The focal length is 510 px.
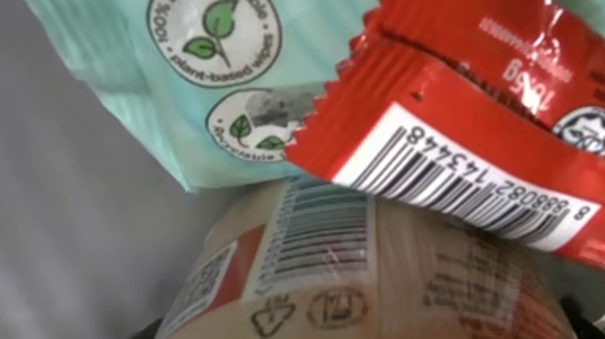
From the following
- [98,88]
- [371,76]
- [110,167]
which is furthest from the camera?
[110,167]

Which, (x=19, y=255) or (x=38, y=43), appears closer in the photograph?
(x=38, y=43)

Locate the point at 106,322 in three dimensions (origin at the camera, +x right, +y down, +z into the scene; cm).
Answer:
(-4.3, 3.4, 12.2)

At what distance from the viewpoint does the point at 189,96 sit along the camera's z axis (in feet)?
0.216

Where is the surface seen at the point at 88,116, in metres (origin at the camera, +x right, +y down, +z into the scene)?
(-0.039, -0.010, 0.100)

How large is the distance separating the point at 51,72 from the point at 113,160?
0.062ft

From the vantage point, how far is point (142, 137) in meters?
0.087

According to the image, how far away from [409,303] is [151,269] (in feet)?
0.229

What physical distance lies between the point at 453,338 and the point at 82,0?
0.195 feet

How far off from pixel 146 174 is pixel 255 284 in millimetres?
45

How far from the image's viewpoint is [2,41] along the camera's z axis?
0.314 ft

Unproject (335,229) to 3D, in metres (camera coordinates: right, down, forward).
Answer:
(0.005, 0.008, 0.071)

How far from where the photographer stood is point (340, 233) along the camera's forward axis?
0.071m

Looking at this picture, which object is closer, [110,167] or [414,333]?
[414,333]

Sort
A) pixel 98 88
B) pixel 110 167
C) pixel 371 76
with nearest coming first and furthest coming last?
1. pixel 371 76
2. pixel 98 88
3. pixel 110 167

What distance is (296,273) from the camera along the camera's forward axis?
0.220 feet

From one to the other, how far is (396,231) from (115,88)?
0.045 m

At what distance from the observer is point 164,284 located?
115 millimetres

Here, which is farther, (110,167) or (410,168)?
(110,167)

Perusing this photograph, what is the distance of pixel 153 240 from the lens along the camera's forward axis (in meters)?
0.111

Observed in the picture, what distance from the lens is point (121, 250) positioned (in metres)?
0.112

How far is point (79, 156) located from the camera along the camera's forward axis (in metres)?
0.104
